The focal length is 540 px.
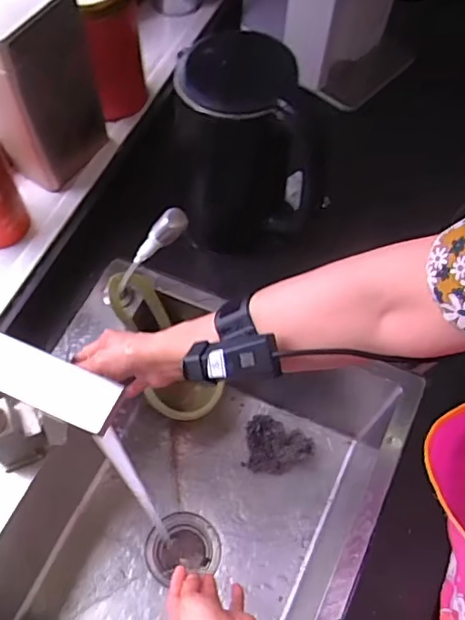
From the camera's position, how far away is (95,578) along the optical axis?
0.709 metres

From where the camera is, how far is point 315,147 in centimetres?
83.2

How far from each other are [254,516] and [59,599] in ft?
1.013

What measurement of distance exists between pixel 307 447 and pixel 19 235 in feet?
1.634

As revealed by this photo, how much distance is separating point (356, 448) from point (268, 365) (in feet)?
1.527

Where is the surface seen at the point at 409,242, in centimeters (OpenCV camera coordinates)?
(12.3, -4.2, 40.5)

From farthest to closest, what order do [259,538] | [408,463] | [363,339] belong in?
[259,538]
[408,463]
[363,339]

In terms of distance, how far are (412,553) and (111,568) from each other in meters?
0.415

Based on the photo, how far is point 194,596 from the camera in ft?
1.489

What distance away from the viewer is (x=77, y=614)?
2.239 ft

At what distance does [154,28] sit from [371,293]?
0.770m

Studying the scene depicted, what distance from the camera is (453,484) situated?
495 millimetres

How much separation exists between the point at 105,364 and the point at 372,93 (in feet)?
2.121

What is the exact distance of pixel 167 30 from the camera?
0.985m

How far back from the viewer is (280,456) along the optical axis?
0.781 metres

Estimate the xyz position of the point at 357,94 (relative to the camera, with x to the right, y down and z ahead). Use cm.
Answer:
(18.5, -31.5, 90.9)

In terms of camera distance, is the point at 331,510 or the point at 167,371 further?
the point at 331,510

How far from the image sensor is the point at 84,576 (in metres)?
0.714

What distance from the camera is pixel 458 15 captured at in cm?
104.7

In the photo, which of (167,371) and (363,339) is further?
(167,371)

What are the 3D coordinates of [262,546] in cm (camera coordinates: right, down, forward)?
(4.4, 35.0, 74.9)

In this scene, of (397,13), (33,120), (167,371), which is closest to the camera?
(167,371)

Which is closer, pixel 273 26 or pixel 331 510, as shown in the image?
pixel 331 510
